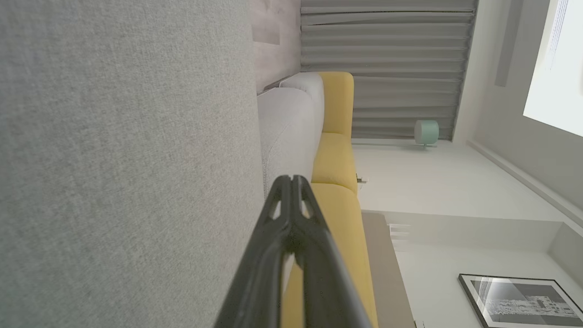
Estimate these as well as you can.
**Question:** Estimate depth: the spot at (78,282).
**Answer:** I'd estimate 12.5 cm.

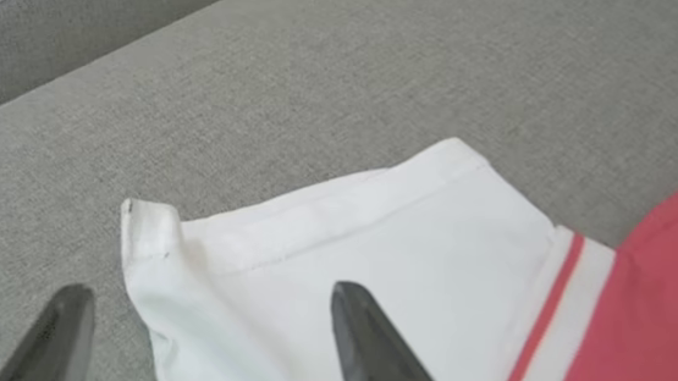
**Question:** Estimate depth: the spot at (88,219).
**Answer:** I'd estimate 18.4 cm.

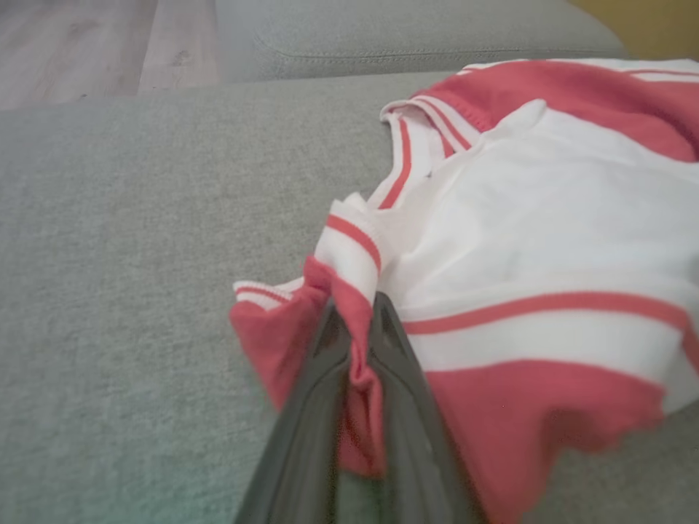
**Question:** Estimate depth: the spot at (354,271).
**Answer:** I'd estimate 9.4 cm.

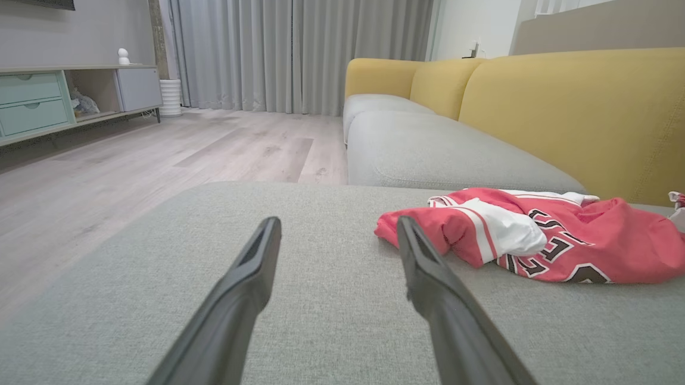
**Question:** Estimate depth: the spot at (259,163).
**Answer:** I'd estimate 174.2 cm.

